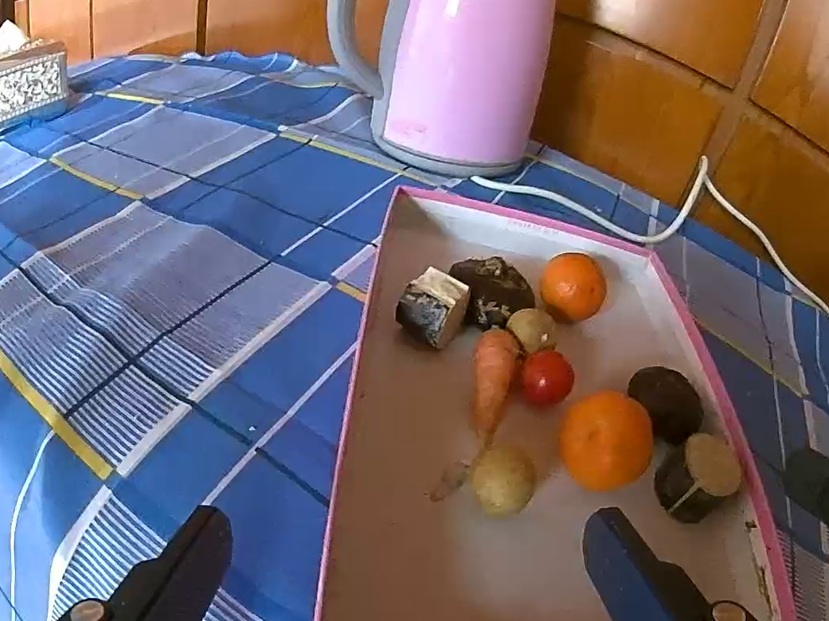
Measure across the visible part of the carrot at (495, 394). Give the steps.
Real size ≈ 4.8 cm
Opposite edges: (494, 434), (498, 328)
Apparent size = √((498 − 494)² + (434 − 328)²) = 106 px
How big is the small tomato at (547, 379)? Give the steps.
Real size ≈ 2.5 cm
Opposite edges: (547, 350), (547, 407)
Apparent size = 407 − 350 = 57 px
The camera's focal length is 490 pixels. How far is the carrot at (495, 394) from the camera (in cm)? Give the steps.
Depth = focal length × real size / apparent size = 490 × 4.8 / 106 = 22.2 cm
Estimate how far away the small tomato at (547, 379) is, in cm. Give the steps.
Depth = focal length × real size / apparent size = 490 × 2.5 / 57 = 21.5 cm
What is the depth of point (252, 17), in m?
0.560
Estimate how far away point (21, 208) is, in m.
0.275
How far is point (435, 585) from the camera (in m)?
0.158
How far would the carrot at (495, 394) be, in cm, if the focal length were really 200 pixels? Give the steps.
Depth = focal length × real size / apparent size = 200 × 4.8 / 106 = 9.1 cm
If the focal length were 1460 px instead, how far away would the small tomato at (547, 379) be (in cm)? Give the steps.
Depth = focal length × real size / apparent size = 1460 × 2.5 / 57 = 64.0 cm
